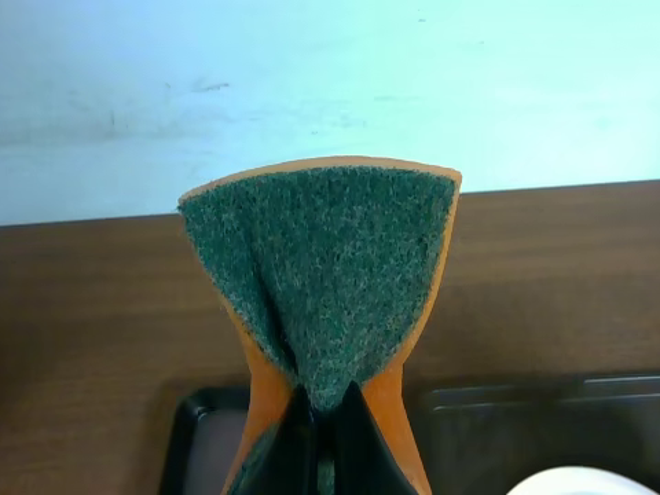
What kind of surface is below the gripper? It is a brown surface that looks like wood, next to a pale wall.
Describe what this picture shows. A dark gripper pinches a green and orange sponge or cloth in the middle, above a brown wood-look surface with dark tray-like objects and part of a white round item, with a pale wall behind.
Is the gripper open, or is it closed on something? The gripper is closed, pinching the item between its dark fingers.
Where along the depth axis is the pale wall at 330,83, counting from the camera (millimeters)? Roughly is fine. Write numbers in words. four hundred sixty-nine millimetres
